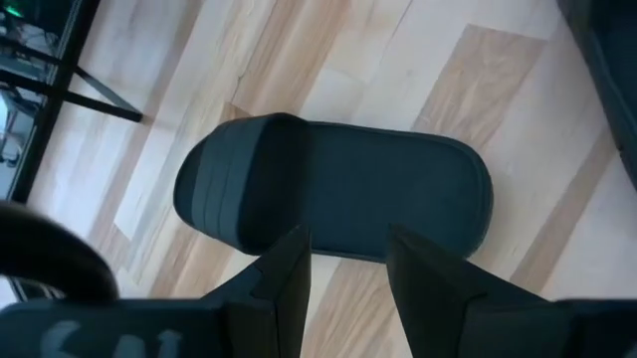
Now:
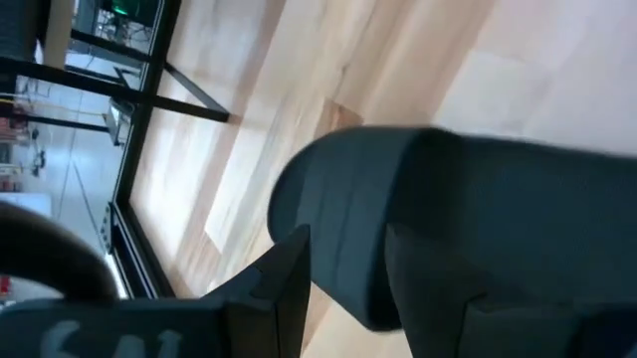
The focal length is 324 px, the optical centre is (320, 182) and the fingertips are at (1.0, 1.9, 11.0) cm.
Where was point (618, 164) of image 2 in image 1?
[402, 138]
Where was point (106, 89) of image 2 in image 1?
[7, 76]
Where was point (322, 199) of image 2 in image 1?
[211, 175]
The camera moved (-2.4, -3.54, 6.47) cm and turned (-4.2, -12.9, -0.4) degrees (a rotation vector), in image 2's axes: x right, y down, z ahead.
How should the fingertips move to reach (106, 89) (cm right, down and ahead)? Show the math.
Match in image 1: (7, 76)
Lens distortion: small, but the point shifts too little to triangulate reliably
Depth ~ 25.2 cm
Right of the camera ~ -16.9 cm
Down from the camera ~ -7.4 cm
From the fingertips = (right, down, depth) - fingertips = (-16.9, -7.4, 25.2) - (1.0, 1.9, 11.0) = (-17.9, -9.3, 14.2) cm
Between the fingers? no
